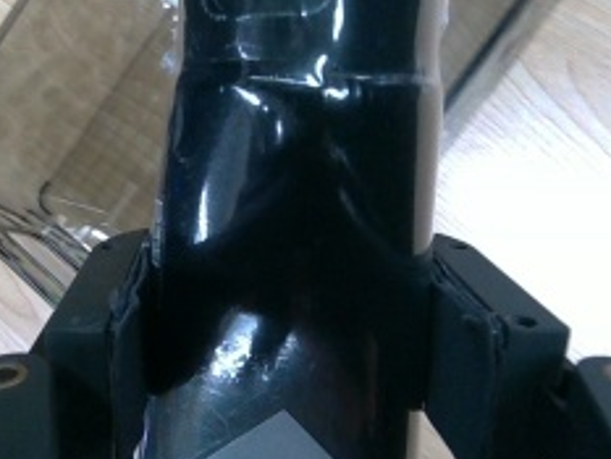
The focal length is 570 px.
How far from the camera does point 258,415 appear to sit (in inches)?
3.04

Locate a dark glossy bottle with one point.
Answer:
[292, 253]

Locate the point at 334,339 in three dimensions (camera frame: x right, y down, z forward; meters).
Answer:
(0.004, 0.015, 0.079)

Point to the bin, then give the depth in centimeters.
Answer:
(56, 98), 25.1 centimeters

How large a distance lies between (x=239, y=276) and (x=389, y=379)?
0.084ft

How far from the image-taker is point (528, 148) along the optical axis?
0.241 metres

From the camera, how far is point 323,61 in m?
0.076

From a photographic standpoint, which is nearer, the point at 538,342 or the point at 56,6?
the point at 538,342

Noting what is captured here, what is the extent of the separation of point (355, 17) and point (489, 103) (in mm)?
185

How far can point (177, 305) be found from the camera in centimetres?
8.1

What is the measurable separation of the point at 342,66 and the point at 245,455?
5.4 centimetres

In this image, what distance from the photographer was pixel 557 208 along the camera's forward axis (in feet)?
0.775

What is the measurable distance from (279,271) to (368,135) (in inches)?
0.85

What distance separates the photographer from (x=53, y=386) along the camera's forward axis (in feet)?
0.202

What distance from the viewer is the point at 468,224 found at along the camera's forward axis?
0.241m

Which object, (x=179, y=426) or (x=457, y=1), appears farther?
(x=457, y=1)

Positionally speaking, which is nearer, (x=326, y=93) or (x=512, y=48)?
(x=326, y=93)

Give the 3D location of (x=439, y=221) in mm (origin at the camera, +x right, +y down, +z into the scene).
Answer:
(54, -3, 244)

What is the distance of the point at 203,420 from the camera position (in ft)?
0.256
